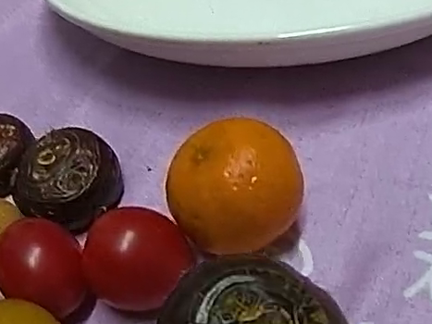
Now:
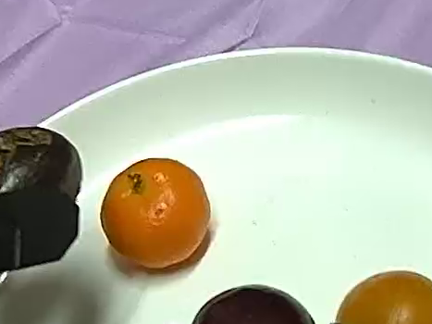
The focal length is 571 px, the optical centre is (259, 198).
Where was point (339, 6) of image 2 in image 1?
out of view
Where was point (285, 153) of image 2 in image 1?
out of view
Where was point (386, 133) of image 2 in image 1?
out of view
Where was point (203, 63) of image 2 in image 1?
out of view
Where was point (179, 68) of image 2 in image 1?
out of view
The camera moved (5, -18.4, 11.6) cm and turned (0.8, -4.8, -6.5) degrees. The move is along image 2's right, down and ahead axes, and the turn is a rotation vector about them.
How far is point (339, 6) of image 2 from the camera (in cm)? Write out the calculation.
Match in image 1: out of view, so can't triangulate
Depth by eye ≈ 31.2 cm
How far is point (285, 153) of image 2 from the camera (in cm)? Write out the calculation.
Match in image 1: out of view, so can't triangulate
Depth by eye ≈ 22.2 cm
